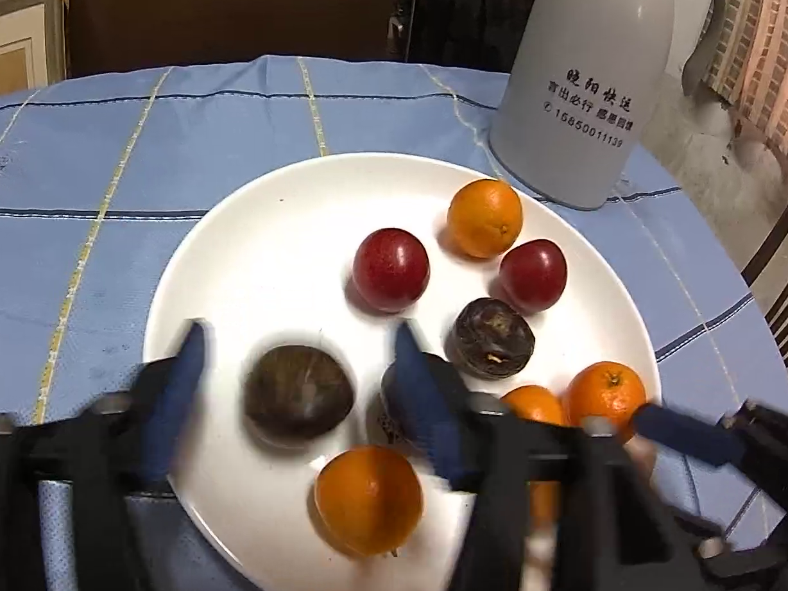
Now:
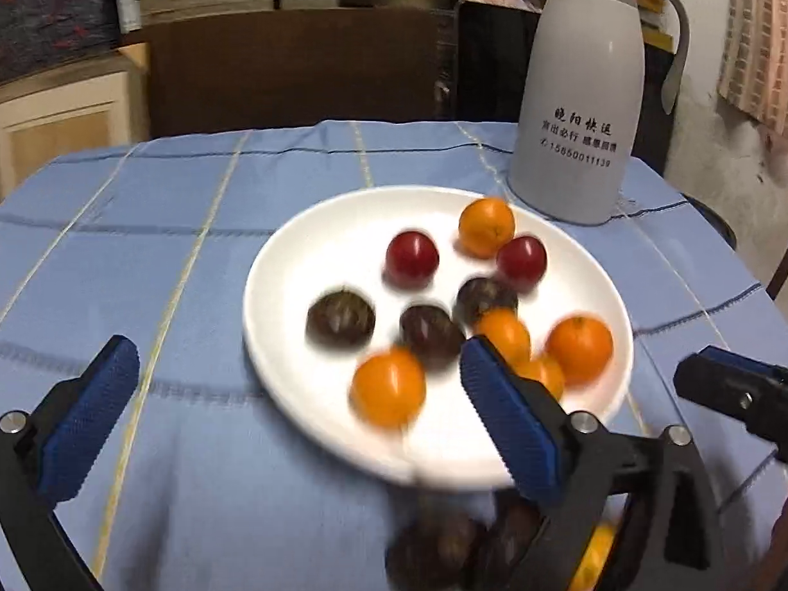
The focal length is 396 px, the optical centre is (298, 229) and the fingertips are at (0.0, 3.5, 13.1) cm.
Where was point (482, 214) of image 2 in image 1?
[484, 204]
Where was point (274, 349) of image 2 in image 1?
[200, 452]
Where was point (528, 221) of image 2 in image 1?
[530, 209]
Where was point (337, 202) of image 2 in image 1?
[284, 174]
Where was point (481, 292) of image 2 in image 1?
[489, 327]
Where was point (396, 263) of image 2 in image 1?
[372, 277]
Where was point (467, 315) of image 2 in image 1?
[472, 360]
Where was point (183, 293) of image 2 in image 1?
[74, 308]
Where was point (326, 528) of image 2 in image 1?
out of view
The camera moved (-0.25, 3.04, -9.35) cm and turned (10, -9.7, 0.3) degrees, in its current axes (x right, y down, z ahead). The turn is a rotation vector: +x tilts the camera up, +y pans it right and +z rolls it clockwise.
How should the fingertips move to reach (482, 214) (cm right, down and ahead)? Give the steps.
Match in image 1: (484, 204)
Lens distortion: small
Corrected for the turn = (484, 204) rotated by (-10, 9.7, -0.3) degrees = (575, 273)
Parallax in x = 575 − 482 = 93 px
Pixels from centre = 575 − 298 = 277 px
Depth = (focal length × move right − pixels from centre × move ahead) ÷ parallax = (396 × (-0.25) − 277 × (-9.35)) ÷ 93 = (-99 − (-2589.95)) ÷ 93 = 2490.95 ÷ 93 = 26.8 cm
Right of the camera ≈ 13.5 cm
Down from the camera ≈ -1.1 cm
From the fingertips = (right, down, depth) − fingertips = (13.5, -1.1, 26.8) − (0.0, 3.5, 13.1) = (13.5, -4.6, 13.7) cm
Would the fingertips close on that exact spot? no
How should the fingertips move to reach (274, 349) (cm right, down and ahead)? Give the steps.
Match in image 1: (200, 452)
Lens distortion: noticeable, but triangulation still works here
Corrected for the turn = (200, 452) rotated by (-10, 9.7, -0.3) degrees = (263, 546)
Parallax in y = 546 − 349 = 197 px
Pixels from centre = 546 − 229 = 317 px
Depth = (focal length × move down − pixels from centre × move ahead) ÷ parallax = (396 × 3.04 − 317 × (-9.35)) ÷ 197 = (1203.84 − (-2963.95)) ÷ 197 = 4167.79 ÷ 197 = 21.2 cm
Right of the camera ≈ -1.3 cm
Down from the camera ≈ 6.6 cm
From the fingertips = (right, down, depth) − fingertips = (-1.3, 6.6, 21.2) − (0.0, 3.5, 13.1) = (-1.3, 3.1, 8.1) cm
Would the fingertips close on that exact spot? no
